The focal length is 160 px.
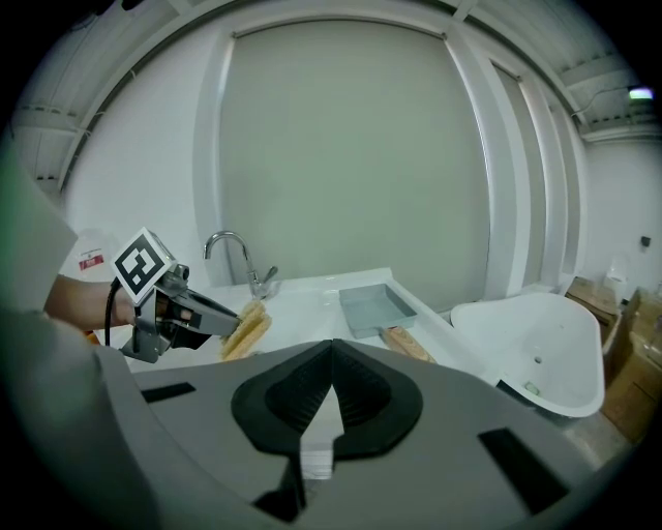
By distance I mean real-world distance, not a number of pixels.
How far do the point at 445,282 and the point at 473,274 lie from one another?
0.794 ft

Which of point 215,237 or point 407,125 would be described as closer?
point 215,237

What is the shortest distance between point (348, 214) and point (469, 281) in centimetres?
86.9

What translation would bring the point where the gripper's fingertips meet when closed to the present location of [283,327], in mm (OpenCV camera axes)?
(-137, 138, 326)

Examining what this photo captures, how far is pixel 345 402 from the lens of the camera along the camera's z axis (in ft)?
0.272

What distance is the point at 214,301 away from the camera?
0.221 meters

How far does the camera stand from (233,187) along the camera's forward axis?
62.1 cm

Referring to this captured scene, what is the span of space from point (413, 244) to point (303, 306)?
0.597m

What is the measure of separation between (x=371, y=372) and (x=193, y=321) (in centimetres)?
21.0

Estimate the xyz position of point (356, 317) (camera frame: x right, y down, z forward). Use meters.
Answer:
(0.065, 0.147, 0.410)

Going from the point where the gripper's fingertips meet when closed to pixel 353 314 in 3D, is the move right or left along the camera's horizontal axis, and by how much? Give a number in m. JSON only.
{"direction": "right", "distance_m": 0.065}

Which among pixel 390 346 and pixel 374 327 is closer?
pixel 390 346

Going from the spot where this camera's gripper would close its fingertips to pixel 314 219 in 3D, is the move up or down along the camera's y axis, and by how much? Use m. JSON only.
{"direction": "up", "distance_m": 0.245}

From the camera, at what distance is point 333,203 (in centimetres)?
66.6

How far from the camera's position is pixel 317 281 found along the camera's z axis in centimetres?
60.7

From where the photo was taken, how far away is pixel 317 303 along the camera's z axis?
0.517m

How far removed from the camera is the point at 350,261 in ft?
2.395

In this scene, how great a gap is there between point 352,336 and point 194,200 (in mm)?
765

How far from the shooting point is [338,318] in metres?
0.452

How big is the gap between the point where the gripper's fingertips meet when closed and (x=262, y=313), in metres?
0.133

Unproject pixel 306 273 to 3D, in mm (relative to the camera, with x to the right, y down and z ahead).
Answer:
(-122, 50, 731)

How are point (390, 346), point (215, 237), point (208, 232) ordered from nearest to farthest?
1. point (390, 346)
2. point (215, 237)
3. point (208, 232)

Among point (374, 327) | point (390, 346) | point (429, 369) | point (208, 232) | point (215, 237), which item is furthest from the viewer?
point (208, 232)

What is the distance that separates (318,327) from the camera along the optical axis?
0.426 metres

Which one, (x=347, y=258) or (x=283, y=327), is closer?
(x=283, y=327)

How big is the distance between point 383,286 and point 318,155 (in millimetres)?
609

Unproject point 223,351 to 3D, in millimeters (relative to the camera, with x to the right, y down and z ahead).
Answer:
(-147, 120, 170)
